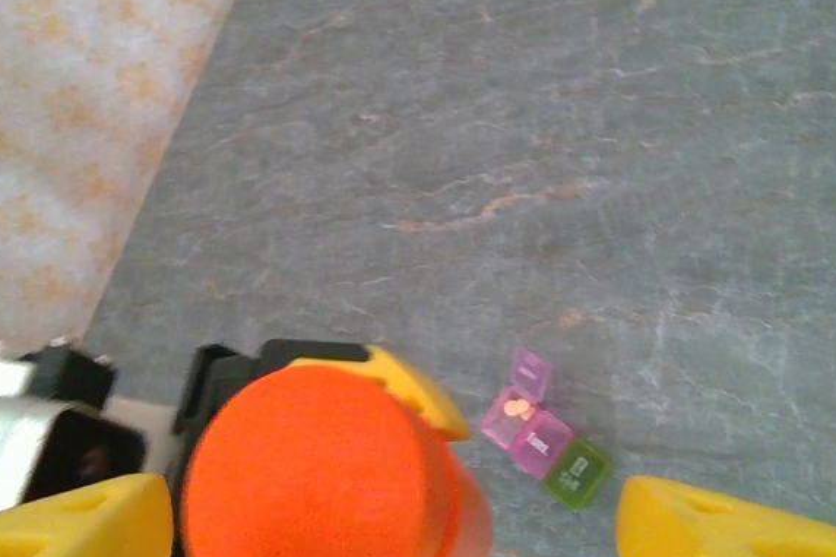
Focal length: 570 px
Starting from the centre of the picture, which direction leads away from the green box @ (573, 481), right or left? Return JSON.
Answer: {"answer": "left"}
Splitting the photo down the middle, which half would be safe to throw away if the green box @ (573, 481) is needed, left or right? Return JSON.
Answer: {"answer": "left"}
